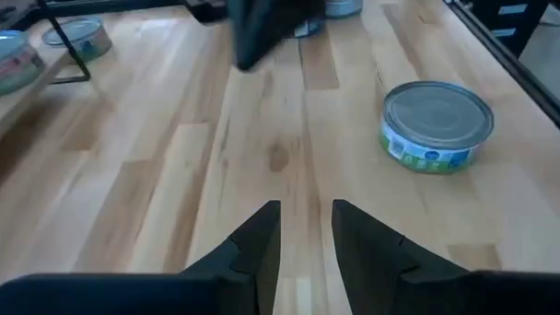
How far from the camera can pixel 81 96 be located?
379 mm

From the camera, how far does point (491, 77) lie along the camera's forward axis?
1.042 ft

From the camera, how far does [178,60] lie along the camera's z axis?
0.417 m

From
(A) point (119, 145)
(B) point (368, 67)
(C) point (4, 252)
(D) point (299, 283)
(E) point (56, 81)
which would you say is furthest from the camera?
(E) point (56, 81)

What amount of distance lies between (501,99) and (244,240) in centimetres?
32.8

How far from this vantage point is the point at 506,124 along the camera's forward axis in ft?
0.880

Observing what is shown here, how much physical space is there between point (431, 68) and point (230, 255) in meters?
0.353

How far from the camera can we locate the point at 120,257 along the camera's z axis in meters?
0.221

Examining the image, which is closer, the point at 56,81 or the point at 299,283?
the point at 299,283

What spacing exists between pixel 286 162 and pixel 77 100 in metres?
0.290

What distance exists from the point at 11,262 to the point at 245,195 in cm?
18.6

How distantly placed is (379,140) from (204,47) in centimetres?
29.6

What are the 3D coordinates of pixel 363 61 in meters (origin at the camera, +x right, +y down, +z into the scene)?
(0.102, -0.118, 0.365)

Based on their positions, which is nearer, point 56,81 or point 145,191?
point 145,191

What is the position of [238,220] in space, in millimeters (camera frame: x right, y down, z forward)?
(-33, 49, 232)

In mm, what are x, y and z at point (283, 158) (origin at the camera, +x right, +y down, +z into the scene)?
(3, 1, 270)

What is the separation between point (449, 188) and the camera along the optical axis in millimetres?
230

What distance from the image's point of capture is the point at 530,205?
0.212m

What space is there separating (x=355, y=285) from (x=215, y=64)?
36.7 cm

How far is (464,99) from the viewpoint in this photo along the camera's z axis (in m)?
0.248

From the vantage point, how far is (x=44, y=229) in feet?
0.806

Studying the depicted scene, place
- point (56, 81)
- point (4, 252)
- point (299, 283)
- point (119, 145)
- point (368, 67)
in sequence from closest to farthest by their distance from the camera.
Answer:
point (299, 283) → point (4, 252) → point (119, 145) → point (368, 67) → point (56, 81)

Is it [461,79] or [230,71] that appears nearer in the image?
[461,79]
